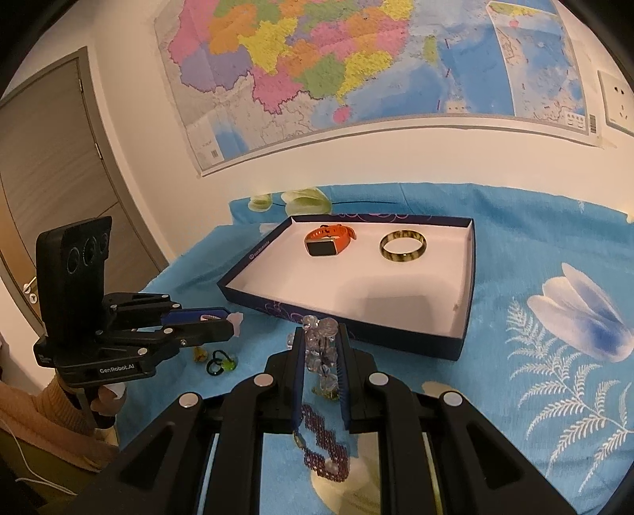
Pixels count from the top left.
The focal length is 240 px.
Point (150,117) is at a depth of 23.1 inches.
The distance between the lens and point (322,193) is 17.7 inches.
Point (179,129) is at a depth of 21.9 inches.
Point (388,311) lies at roughly 9.0 inches from the camera.
The distance from the camera to point (443,159) is 12.1 inches.
Point (301,184) lies at roughly 19.1 inches from the camera.
The distance from the camera to point (323,459) is 5.4 inches.
Measured in 3D, the distance from point (179,129) to point (150,117) is 9.0 inches.
